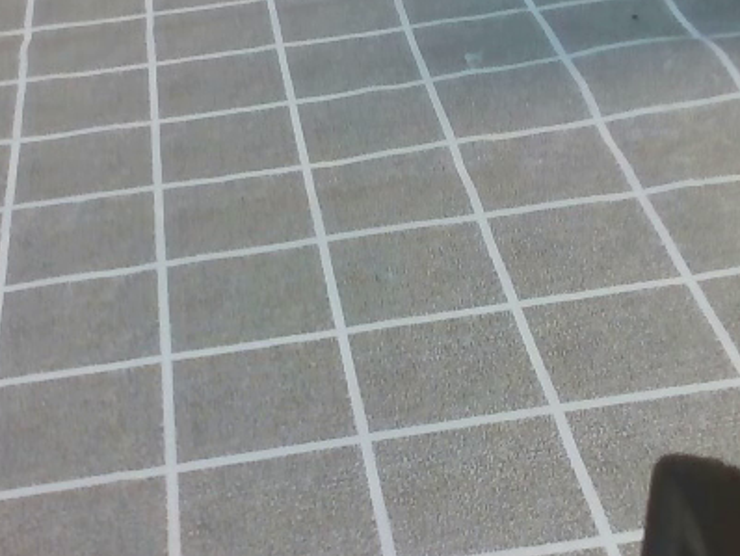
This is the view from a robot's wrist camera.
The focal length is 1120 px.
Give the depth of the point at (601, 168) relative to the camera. 35.6 cm
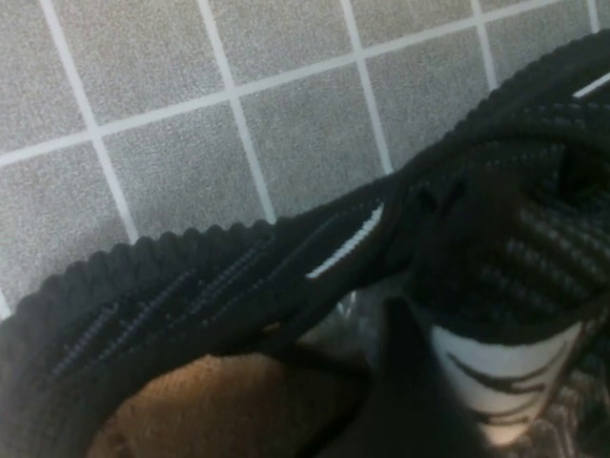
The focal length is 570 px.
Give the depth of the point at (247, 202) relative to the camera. 16.9 cm
